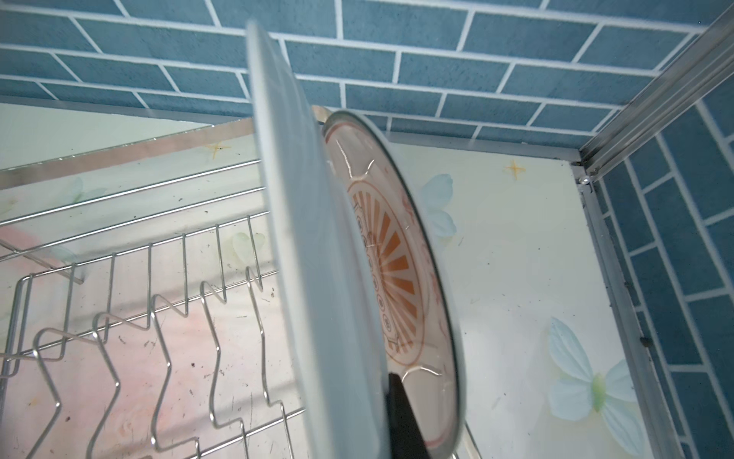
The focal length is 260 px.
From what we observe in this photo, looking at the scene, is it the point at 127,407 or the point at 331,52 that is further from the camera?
the point at 331,52

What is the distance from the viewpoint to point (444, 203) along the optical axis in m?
0.308

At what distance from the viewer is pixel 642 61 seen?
0.898ft

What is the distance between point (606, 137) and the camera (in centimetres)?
34.8

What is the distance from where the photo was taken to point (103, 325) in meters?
0.235

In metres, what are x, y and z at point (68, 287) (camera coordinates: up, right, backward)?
(-0.042, -0.290, -0.245)

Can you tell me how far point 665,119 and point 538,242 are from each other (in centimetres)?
20.1

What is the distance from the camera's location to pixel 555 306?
0.270 metres

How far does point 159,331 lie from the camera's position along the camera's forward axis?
23.5 cm

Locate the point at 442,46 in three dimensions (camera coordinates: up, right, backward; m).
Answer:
(0.190, 0.073, -0.269)

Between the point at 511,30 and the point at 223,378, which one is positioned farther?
the point at 511,30

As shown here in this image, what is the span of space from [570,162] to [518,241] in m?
0.178

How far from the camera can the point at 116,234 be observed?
26.8 centimetres

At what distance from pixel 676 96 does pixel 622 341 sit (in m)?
0.256

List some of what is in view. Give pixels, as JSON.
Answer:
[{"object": "round white sunburst plate", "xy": [397, 270]}]

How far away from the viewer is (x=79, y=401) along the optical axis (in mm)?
212

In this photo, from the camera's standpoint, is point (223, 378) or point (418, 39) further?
point (418, 39)

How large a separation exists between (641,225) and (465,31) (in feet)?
1.016
